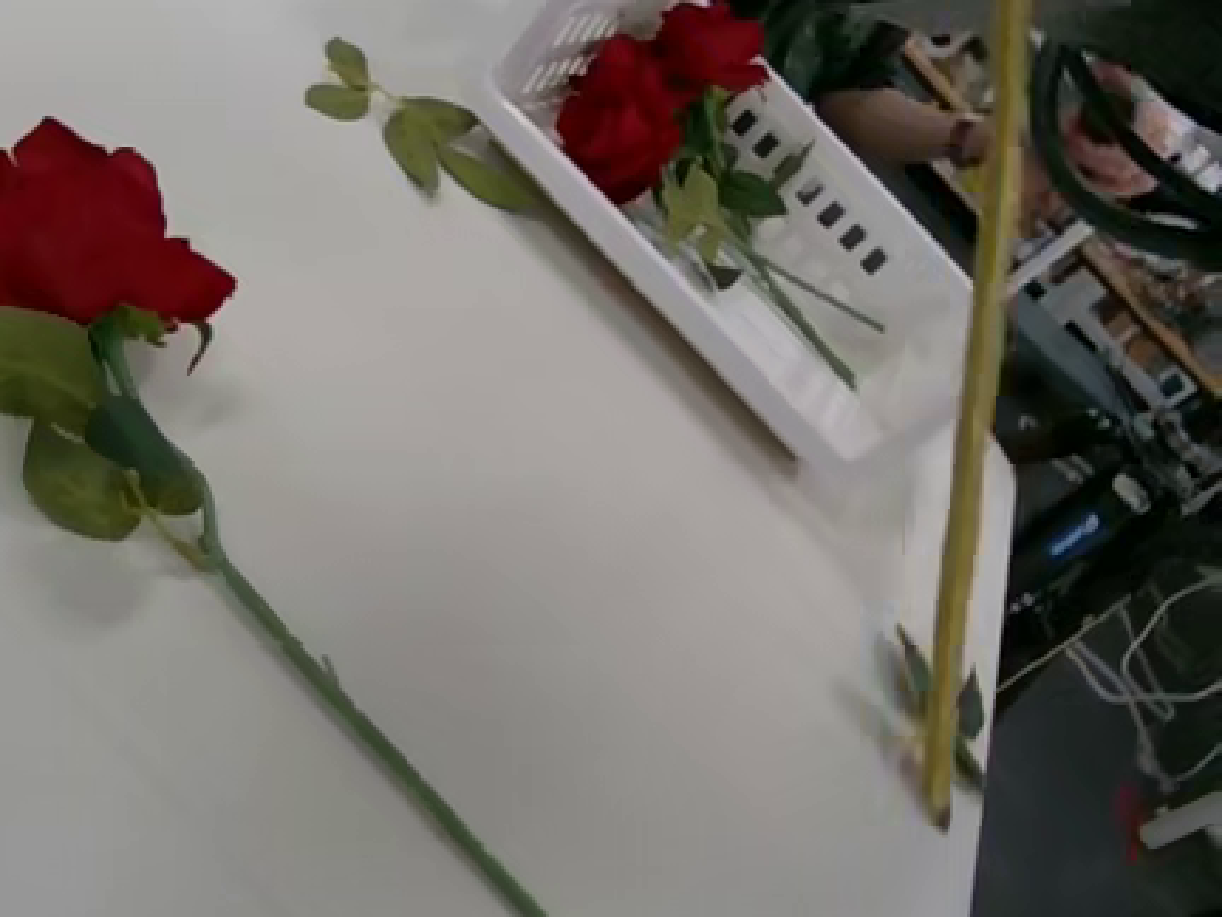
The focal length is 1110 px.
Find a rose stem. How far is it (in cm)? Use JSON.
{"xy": [111, 346], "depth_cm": 35.9}
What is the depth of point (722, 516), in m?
0.625
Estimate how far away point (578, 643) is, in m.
0.476
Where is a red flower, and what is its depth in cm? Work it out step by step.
Pixel: (55, 222)
Edges: (71, 317), (98, 149)
Size in pixels = sqrt((98 - 71)**2 + (317 - 149)**2) = 170 px
Actual size ~ 5.6 cm
Distance = focal length * actual size / size in pixels = 1110 * 5.6 / 170 = 36.6 cm
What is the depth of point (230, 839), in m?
0.322
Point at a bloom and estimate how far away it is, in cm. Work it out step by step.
Pixel: (691, 52)
Edges: (657, 53), (761, 43)
Size in pixels = sqrt((761 - 657)**2 + (53 - 43)**2) = 104 px
Actual size ~ 7.8 cm
Distance = focal length * actual size / size in pixels = 1110 * 7.8 / 104 = 83.2 cm
